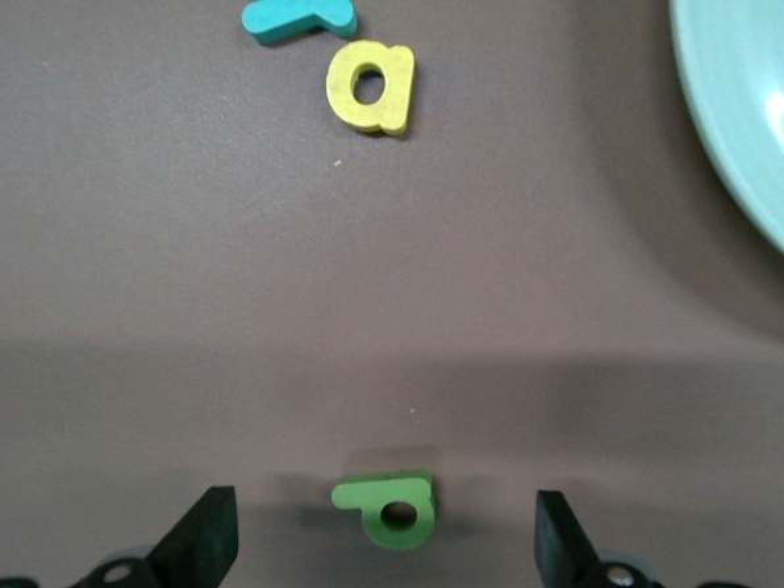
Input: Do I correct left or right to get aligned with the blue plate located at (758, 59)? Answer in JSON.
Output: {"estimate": "right"}
